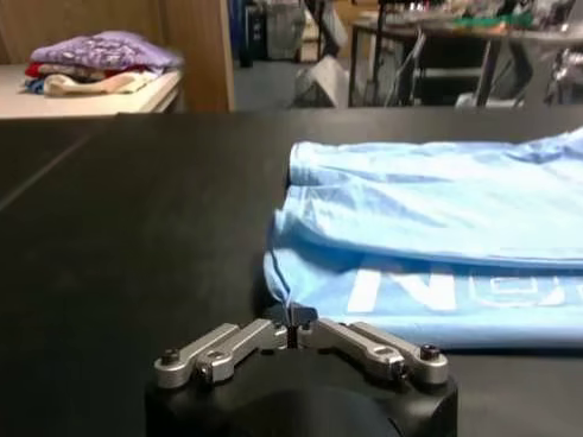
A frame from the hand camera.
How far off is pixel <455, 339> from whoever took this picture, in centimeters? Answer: 21.1 cm.
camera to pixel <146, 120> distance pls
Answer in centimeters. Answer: 58.0 cm.
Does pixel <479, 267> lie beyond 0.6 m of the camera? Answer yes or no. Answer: No.
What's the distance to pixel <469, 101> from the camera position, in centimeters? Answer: 285.6 cm.
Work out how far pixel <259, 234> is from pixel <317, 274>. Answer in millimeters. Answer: 61 mm.
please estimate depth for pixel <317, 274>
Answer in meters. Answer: 0.269 m.
